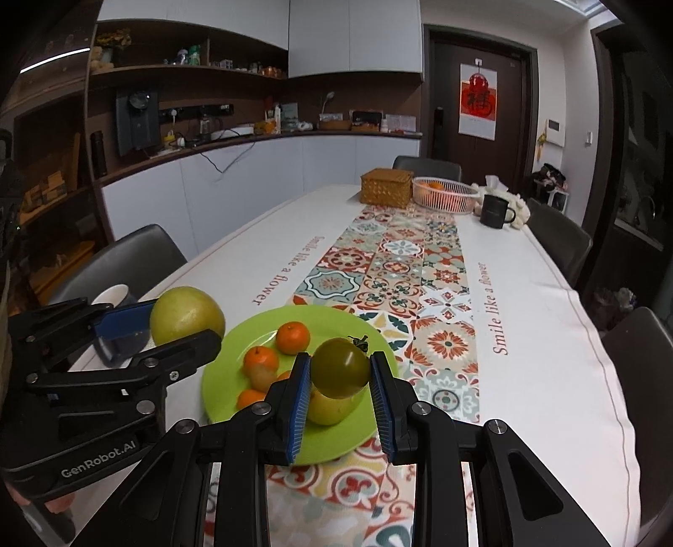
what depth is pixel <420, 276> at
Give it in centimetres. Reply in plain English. Pixel <420, 276> appears at a camera distance of 47 centimetres.
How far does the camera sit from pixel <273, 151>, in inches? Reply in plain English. The depth of pixel <273, 151> is 58 inches.
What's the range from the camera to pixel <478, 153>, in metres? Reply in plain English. Measured from the camera, pixel <478, 153> is 1.79 metres away.
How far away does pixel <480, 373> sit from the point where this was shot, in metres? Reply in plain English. The distance between the lens and pixel <480, 373> is 0.28 metres.
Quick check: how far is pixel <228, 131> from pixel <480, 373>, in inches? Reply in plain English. The straight-line distance between pixel <228, 131> and pixel <480, 373> is 57 inches.
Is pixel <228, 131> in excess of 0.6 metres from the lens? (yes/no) Yes.
